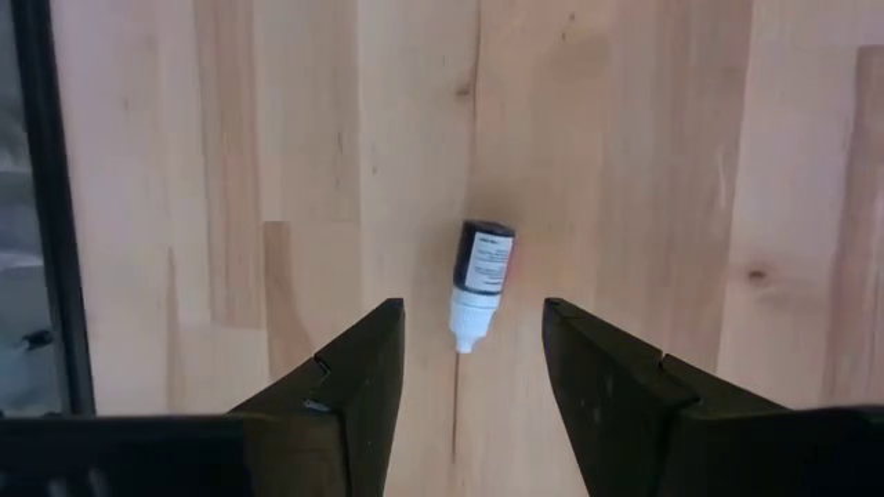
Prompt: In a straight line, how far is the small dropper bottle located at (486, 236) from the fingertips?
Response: Looks like 48 millimetres.

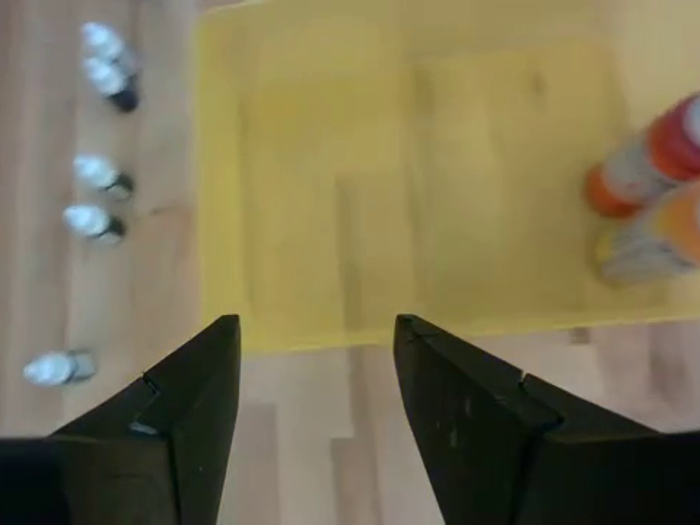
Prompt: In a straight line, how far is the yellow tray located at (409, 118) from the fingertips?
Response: Looks like 226 millimetres.

